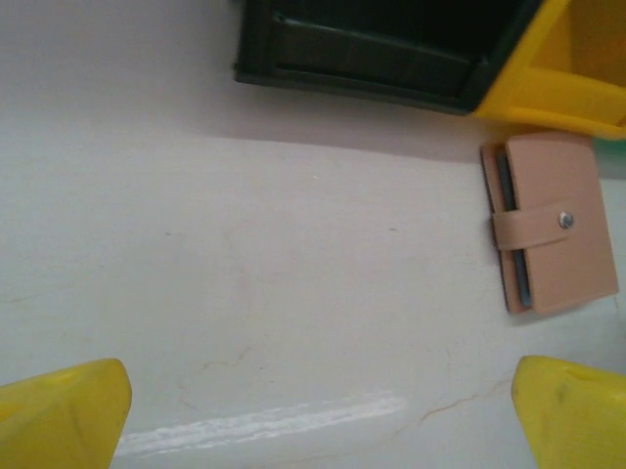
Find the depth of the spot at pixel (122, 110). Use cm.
The depth is 16.4 centimeters.
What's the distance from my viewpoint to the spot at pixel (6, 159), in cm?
About 14.9 centimeters from the camera.
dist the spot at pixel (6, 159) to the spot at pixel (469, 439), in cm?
approx 26.4 centimeters
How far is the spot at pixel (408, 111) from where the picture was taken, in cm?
The spot at pixel (408, 111) sits about 21.4 centimeters away.
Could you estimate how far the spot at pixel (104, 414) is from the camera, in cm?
About 8.5 centimeters.
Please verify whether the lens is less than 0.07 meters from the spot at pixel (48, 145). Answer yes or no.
no
